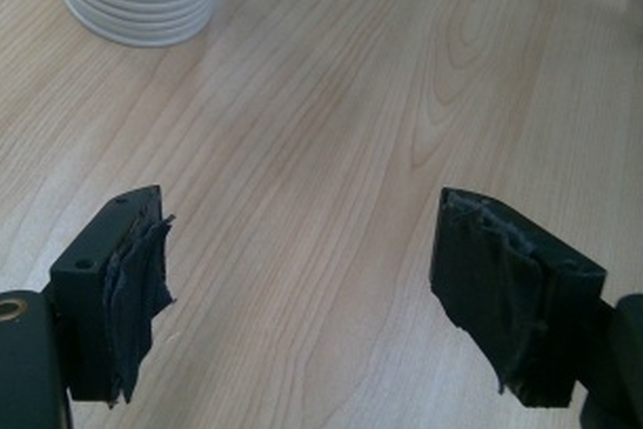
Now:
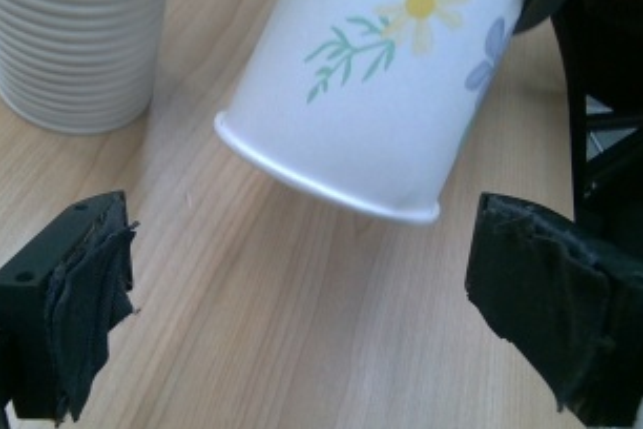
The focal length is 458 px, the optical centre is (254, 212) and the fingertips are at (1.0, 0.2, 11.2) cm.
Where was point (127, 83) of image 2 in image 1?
[187, 3]
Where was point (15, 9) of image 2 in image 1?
out of view
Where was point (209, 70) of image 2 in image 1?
out of view
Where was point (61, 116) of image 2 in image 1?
[124, 29]
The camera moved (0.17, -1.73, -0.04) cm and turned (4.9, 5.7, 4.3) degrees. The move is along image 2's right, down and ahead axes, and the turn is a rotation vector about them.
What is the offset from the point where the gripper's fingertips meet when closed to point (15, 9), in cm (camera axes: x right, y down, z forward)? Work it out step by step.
Same point in image 1: out of view, so can't triangulate
Depth ~ 15.3 cm
Right of the camera ~ -8.1 cm
Down from the camera ~ -6.9 cm
From the fingertips = (right, down, depth) - fingertips = (-8.1, -6.9, 15.3) - (1.0, 0.2, 11.2) = (-9.1, -7.1, 4.1) cm
Between the fingers? no
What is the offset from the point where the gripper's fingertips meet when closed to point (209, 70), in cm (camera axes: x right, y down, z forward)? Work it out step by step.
Same point in image 1: out of view, so can't triangulate
Depth ~ 24.7 cm
Right of the camera = (x - centre x) * depth / focal length = (209 - 254) * 24.7 / 458 = -2.4 cm
Down from the camera = (y - centre y) * depth / focal length = (70 - 212) * 24.7 / 458 = -7.7 cm
From the fingertips = (right, down, depth) - fingertips = (-2.4, -7.7, 24.7) - (1.0, 0.2, 11.2) = (-3.4, -7.9, 13.5) cm
Between the fingers? no
